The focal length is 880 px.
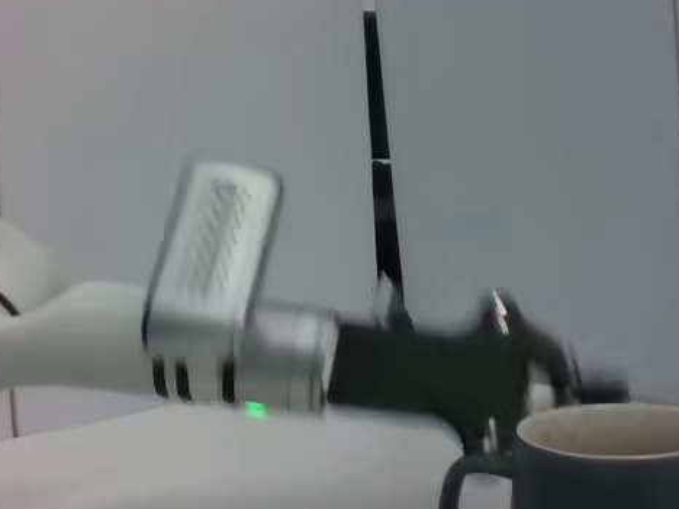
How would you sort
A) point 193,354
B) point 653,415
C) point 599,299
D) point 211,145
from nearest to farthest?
point 653,415 → point 193,354 → point 599,299 → point 211,145

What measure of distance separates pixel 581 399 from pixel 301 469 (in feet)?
0.808

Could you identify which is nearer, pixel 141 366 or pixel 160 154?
pixel 141 366

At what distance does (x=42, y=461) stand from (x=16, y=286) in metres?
0.284

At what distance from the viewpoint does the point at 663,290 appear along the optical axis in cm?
71.1

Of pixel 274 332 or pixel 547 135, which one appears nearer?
pixel 274 332

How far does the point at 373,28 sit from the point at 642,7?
379 millimetres

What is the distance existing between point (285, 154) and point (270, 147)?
19 mm

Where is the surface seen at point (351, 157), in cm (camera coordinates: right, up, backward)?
(1.4, 11.0, -98.9)

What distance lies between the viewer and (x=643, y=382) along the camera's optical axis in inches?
29.05

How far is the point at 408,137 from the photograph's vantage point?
0.981 meters

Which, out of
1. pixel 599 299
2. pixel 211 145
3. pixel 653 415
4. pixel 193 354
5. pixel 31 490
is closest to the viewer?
pixel 653 415

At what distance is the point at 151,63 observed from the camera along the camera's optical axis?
851mm

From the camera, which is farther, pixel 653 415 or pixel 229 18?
pixel 229 18

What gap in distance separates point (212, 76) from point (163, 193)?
0.437 ft

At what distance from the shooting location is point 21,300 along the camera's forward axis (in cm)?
46.4

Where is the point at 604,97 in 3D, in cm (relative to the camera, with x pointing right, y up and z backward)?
(22.3, 13.2, -73.9)

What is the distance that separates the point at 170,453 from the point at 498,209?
392mm

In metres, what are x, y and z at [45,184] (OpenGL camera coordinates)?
(-0.266, 0.063, -0.796)

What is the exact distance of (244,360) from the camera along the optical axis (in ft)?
1.397

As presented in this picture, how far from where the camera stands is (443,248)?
3.112ft

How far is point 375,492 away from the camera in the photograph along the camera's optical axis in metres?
0.563

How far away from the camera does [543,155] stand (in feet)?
2.647
